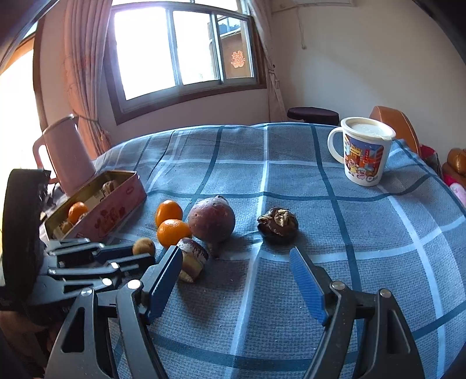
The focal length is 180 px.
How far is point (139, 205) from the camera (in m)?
0.275
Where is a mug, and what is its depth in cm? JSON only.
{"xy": [367, 138], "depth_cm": 19.1}
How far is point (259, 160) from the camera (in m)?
0.336
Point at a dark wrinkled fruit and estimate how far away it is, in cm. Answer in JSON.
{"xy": [277, 225], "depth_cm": 17.6}
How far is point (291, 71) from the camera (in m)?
1.862
